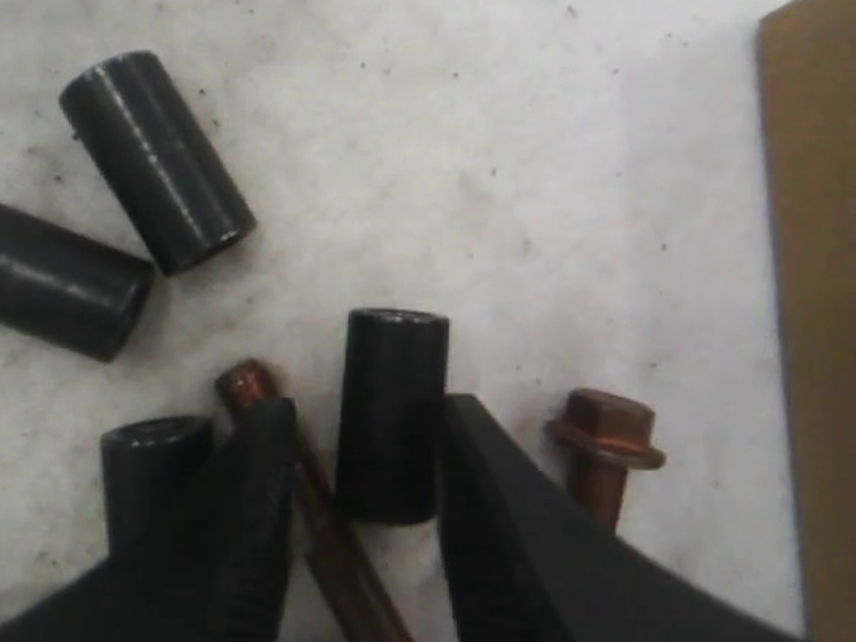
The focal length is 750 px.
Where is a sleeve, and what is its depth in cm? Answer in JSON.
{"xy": [390, 404], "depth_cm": 12.2}
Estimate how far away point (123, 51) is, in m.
0.132
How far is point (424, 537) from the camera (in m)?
0.137
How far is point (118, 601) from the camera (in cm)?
6.5
